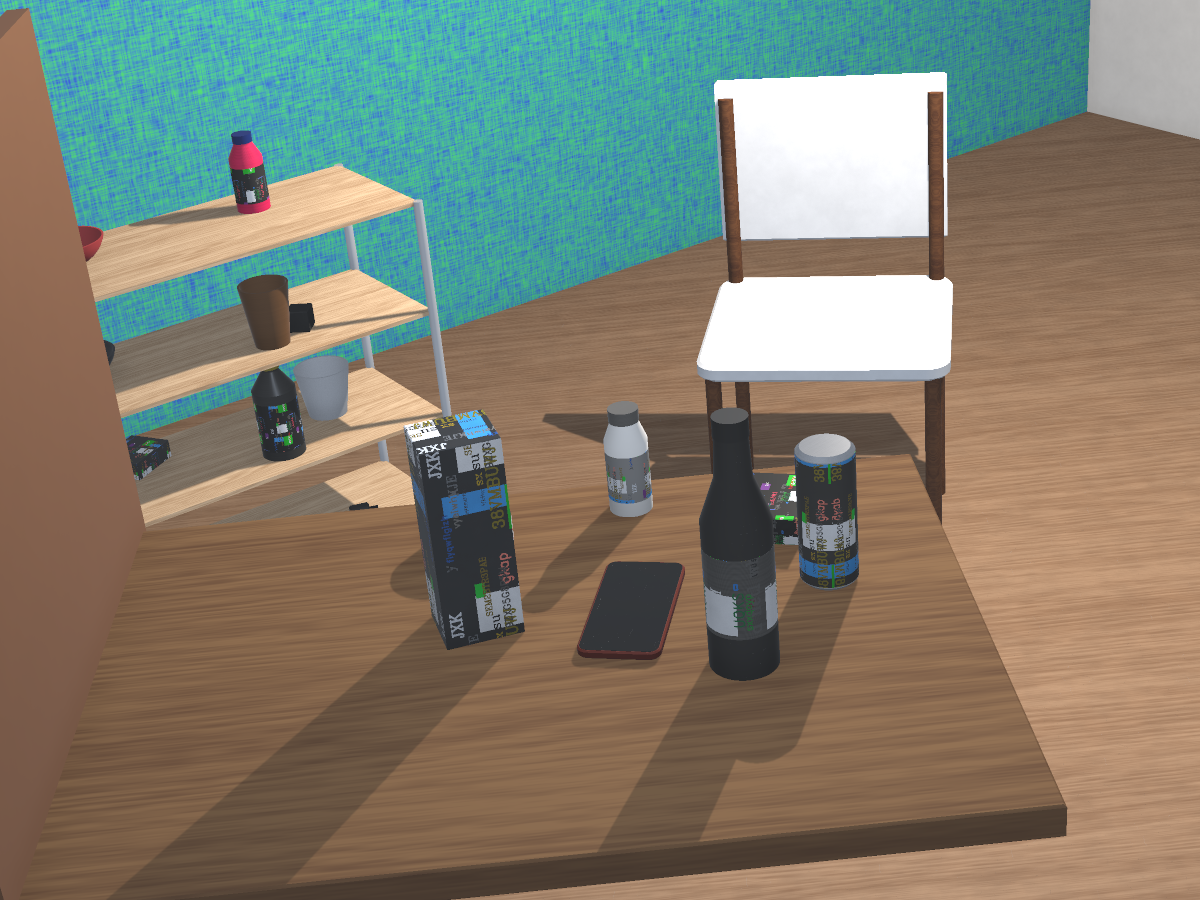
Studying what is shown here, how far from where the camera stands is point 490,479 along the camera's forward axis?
158.9cm

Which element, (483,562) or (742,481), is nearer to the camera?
(742,481)

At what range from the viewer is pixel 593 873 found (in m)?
1.390

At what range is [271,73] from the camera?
4.222 meters

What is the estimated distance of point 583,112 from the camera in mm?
4745

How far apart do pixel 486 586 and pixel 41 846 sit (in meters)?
0.422

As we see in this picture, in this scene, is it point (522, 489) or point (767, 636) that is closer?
point (767, 636)

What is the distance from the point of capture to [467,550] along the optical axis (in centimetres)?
161.1

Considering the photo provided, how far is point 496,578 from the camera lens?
1.631 meters

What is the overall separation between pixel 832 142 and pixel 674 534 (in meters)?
1.823

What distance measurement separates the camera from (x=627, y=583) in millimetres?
1706

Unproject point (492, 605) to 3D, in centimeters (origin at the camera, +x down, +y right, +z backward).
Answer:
(13.6, -9.4, -164.1)

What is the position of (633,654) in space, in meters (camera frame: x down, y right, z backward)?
(0.174, 0.029, -1.604)

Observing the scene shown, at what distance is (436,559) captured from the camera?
1605mm

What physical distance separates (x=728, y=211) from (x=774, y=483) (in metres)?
1.803

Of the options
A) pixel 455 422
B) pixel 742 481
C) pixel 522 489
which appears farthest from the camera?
pixel 522 489

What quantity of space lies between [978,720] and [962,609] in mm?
165
